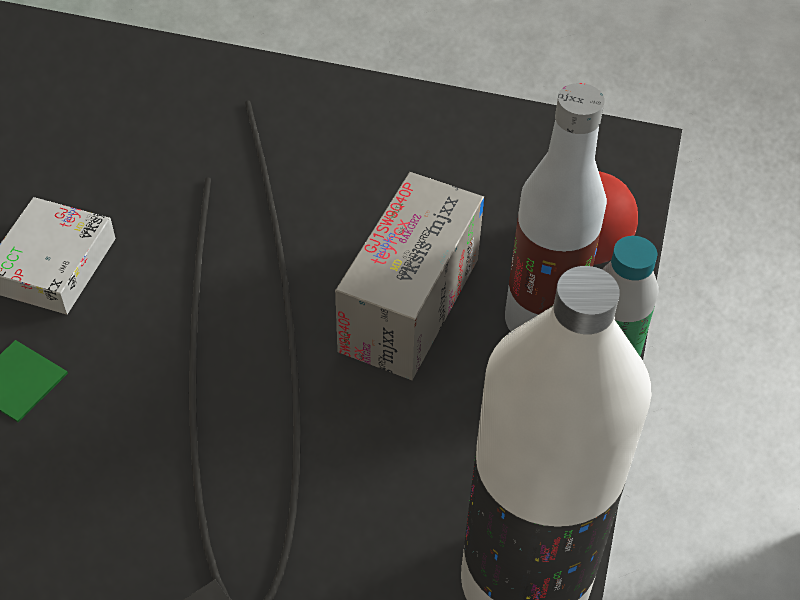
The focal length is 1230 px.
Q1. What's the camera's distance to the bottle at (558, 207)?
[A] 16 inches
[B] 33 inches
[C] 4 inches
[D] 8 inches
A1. B

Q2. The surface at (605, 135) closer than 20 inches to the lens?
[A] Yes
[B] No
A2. B

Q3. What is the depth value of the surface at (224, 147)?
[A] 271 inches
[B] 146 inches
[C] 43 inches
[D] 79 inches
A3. C

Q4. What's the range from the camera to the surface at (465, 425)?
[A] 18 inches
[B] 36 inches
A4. B

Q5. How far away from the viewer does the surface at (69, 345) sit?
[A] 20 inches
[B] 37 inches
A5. B

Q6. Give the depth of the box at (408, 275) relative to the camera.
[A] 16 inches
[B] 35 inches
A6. B

